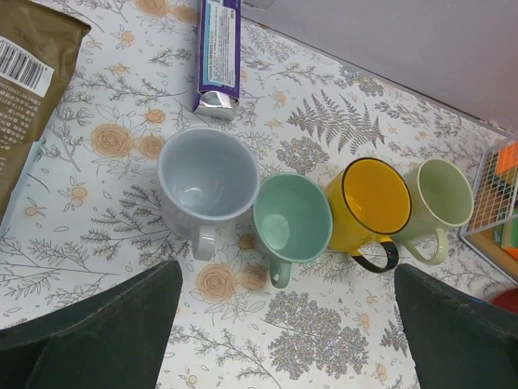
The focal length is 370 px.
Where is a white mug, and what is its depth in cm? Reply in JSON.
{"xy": [207, 171], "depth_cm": 35.0}
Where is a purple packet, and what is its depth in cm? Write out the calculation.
Position in the image: (218, 76)
Endpoints: (198, 57), (239, 60)
Size in the image = sqrt((239 - 198)**2 + (60 - 57)**2) = 41 px
Real size ~ 4.7 cm
Depth = focal length * real size / size in the image = 370 * 4.7 / 41 = 42.4 cm
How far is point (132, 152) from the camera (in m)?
0.380
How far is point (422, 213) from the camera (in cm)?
41.1
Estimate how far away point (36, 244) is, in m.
0.318
